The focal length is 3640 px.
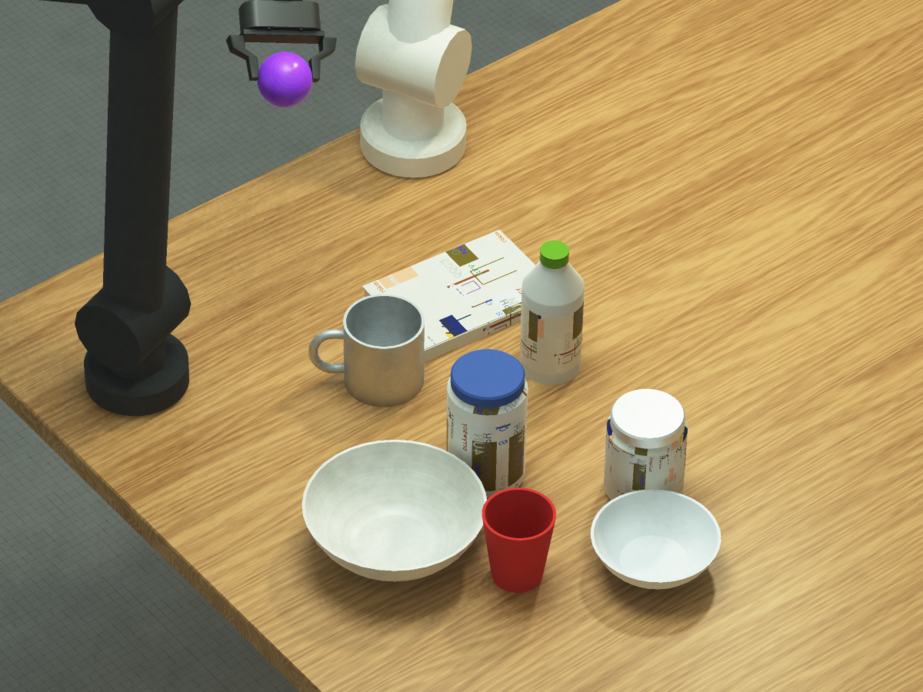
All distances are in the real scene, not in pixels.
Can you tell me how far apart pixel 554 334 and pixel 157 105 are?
20.37 inches

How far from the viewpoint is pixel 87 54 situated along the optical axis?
5280mm

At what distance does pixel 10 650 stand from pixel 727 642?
3.883 feet

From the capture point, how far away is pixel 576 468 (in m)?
3.73

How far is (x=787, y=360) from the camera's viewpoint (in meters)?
3.85

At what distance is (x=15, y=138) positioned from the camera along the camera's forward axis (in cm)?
513.7

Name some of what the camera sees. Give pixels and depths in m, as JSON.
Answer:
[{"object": "jar", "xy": [645, 444], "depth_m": 3.613}, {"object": "bowl", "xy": [394, 509], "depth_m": 3.674}]

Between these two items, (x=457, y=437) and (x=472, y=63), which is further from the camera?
(x=472, y=63)

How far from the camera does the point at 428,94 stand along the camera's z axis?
3983mm

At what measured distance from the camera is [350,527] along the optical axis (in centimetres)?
365.3

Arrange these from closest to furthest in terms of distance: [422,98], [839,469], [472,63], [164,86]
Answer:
[164,86] → [839,469] → [422,98] → [472,63]

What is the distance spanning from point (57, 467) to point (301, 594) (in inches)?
44.08

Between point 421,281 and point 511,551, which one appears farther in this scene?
point 421,281

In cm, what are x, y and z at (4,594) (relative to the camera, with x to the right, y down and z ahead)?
(-56.2, 30.6, 448.4)

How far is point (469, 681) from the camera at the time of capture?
351.0 cm

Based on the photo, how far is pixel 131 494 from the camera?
369.2 cm

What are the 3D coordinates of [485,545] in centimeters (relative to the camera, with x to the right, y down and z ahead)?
(2.4, 20.0, 364.5)

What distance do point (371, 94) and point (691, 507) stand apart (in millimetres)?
1700
